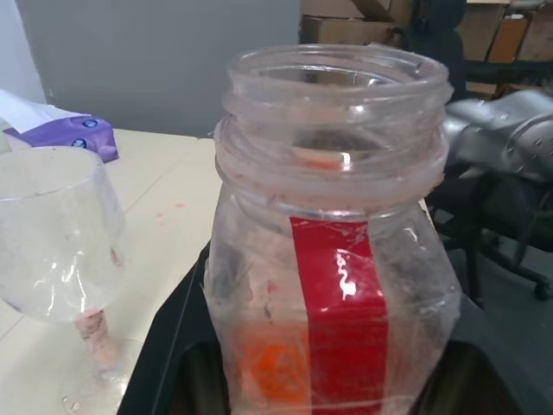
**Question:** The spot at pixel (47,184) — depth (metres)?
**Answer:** About 0.175 metres

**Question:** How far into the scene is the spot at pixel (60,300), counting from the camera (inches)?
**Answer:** About 7.4 inches

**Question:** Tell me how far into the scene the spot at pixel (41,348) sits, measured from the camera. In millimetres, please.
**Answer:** About 282 millimetres

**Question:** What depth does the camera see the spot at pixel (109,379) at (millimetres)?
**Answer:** About 263 millimetres

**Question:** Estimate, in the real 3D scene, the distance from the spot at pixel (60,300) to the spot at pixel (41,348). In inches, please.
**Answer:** About 5.4 inches

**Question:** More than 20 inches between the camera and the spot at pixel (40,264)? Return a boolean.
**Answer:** False

